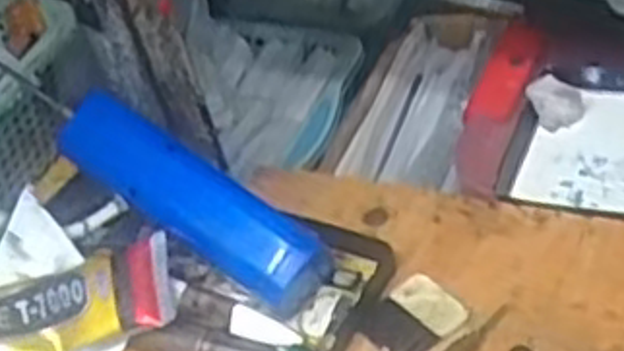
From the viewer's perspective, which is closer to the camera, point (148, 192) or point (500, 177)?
point (148, 192)

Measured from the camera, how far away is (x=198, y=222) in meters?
0.47

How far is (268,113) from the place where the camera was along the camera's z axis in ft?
2.42

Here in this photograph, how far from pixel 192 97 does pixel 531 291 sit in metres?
0.18

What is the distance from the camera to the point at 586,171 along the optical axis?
0.53m

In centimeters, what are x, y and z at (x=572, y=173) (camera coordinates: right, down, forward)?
(12.8, -0.1, 53.5)

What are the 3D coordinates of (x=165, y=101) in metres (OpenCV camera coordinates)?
(-0.065, -0.033, 0.503)

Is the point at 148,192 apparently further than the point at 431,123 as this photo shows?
No

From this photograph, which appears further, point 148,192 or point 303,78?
point 303,78

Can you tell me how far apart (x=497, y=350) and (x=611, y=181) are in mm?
128

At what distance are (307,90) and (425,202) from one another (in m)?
0.25

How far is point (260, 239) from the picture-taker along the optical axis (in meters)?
0.46

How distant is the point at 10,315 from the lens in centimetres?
46.4

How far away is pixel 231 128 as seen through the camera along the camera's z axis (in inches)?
28.07

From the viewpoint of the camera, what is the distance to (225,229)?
46.5cm

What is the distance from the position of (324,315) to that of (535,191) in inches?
5.23

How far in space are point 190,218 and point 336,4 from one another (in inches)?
14.03

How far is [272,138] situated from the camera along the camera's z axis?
2.373 ft

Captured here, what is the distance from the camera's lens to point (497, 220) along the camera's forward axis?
0.50 meters

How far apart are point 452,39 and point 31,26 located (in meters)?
0.29

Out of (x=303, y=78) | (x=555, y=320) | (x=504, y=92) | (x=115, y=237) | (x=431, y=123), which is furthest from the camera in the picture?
(x=303, y=78)

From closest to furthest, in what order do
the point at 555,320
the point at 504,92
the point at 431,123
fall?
the point at 555,320 → the point at 504,92 → the point at 431,123

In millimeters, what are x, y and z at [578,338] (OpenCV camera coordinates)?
(107, 66, 438)
